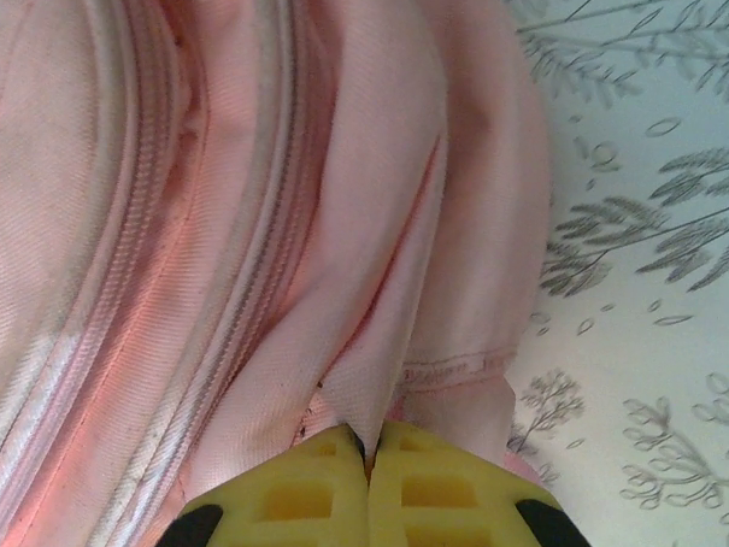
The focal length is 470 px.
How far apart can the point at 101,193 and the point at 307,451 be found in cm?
7.2

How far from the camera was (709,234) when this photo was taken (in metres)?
0.133

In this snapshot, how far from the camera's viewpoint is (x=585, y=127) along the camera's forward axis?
14.5 cm

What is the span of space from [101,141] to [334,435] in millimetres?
79

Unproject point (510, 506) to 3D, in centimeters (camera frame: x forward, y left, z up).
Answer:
(6.2, -1.9, -3.1)

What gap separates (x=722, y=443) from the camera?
136mm

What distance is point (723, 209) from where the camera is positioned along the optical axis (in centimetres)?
13.1

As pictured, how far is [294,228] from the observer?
0.104 meters

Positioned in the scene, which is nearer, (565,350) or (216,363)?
(216,363)

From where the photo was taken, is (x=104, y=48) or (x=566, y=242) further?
(x=566, y=242)

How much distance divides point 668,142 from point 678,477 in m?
0.100

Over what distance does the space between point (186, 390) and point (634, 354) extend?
12.9 centimetres

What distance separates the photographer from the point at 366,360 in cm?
9.3

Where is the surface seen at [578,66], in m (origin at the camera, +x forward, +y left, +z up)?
(0.144, -0.066, 0.064)

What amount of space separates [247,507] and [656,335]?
0.130m

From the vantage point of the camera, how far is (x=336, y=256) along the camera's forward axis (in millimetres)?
99

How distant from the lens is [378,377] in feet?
0.297

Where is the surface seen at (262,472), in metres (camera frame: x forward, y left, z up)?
(0.072, 0.016, -0.030)

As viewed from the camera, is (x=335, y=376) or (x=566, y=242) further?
(x=566, y=242)

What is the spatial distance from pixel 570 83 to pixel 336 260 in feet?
0.331

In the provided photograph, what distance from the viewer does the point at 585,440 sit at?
0.497 feet
